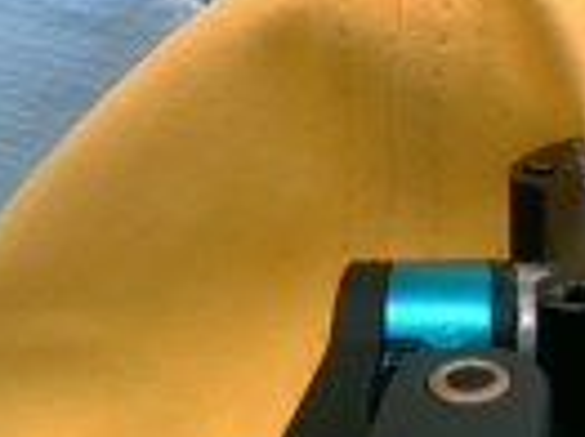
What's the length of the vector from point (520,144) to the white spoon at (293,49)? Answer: not visible
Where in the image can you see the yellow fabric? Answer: (448,60)
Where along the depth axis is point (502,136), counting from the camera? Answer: 0.135 m
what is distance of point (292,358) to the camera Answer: 0.149 m
